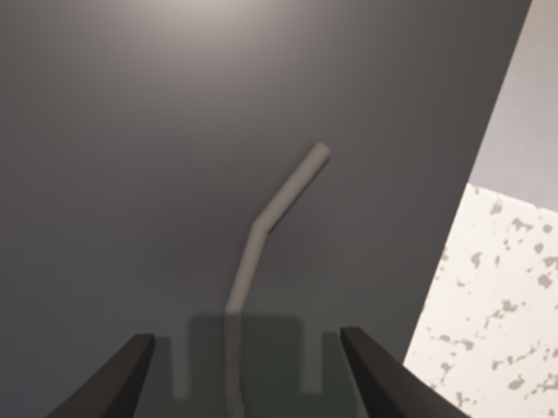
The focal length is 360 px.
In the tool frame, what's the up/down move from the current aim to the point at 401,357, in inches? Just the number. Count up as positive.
-1.2
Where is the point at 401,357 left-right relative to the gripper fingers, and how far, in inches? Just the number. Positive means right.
2.7
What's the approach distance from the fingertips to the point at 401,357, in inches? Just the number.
1.2
